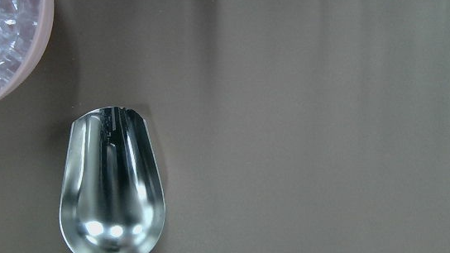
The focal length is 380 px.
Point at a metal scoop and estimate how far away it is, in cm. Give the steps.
Position in the image: (113, 209)
Edge pixels: (60, 209), (163, 222)
Size in pixels = sqrt((163 - 60)^2 + (222 - 209)^2) = 104 px
Real size: about 9.6 cm
Distance = focal length * real size / size in pixels = 380 * 9.6 / 104 = 35.1 cm
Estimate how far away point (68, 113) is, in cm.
37.8
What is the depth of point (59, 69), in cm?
37.3
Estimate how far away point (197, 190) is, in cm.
38.9
